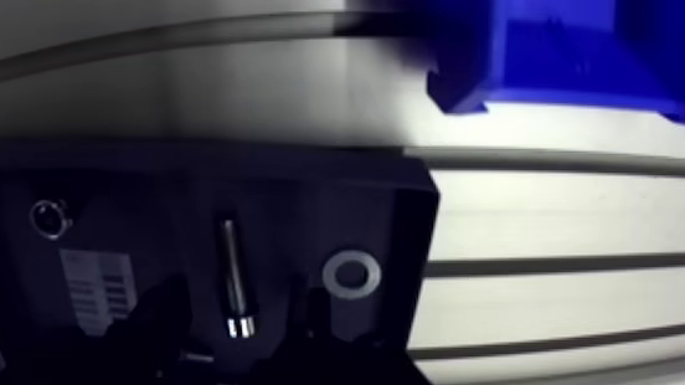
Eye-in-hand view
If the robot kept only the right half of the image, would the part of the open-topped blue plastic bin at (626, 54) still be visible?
yes
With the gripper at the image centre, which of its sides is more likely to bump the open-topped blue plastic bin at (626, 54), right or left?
right
